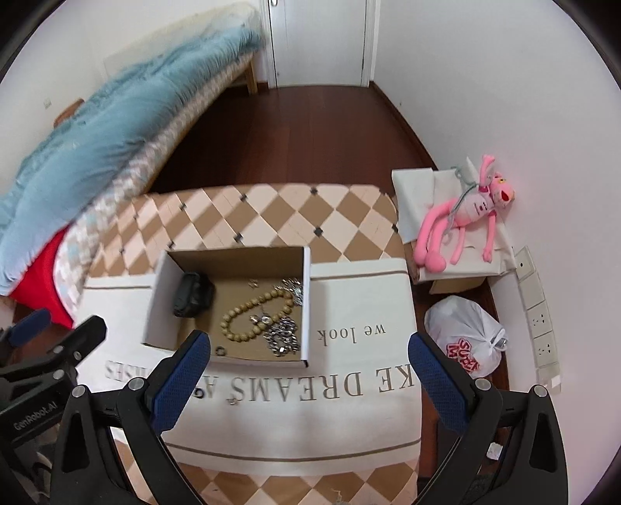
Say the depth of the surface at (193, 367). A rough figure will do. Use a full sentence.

The camera sees the surface at (193, 367) at a depth of 0.08 m.

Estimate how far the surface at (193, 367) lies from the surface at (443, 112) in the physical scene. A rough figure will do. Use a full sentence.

The actual distance between the surface at (443, 112) and the surface at (193, 367) is close to 1.23 m.

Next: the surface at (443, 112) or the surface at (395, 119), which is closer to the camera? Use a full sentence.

Comparing the surface at (443, 112) and the surface at (395, 119), the smaller distance from the camera belongs to the surface at (443, 112).

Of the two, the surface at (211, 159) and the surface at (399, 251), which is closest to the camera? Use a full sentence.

Comparing the surface at (211, 159) with the surface at (399, 251), the nearer to the camera is the surface at (399, 251).

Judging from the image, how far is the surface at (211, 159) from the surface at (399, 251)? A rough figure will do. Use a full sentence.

The direct distance between the surface at (211, 159) and the surface at (399, 251) works out to 1.24 m.

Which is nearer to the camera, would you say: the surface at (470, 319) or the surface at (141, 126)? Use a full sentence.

In the depth comparison of the surface at (470, 319) and the surface at (141, 126), the closer one is the surface at (141, 126).

